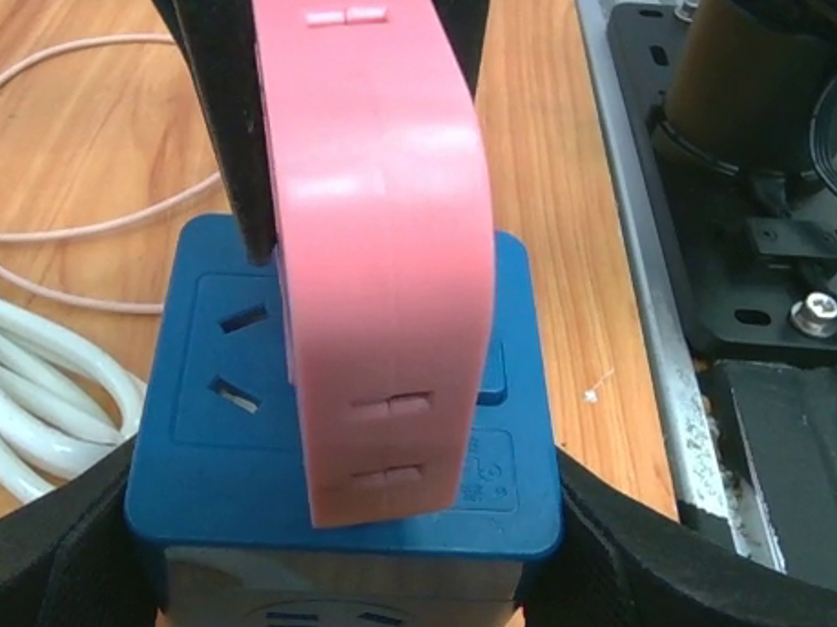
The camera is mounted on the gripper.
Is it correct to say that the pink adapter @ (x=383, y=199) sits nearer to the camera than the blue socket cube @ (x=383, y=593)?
yes
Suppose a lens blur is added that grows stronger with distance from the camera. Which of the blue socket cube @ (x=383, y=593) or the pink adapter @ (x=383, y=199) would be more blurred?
the blue socket cube
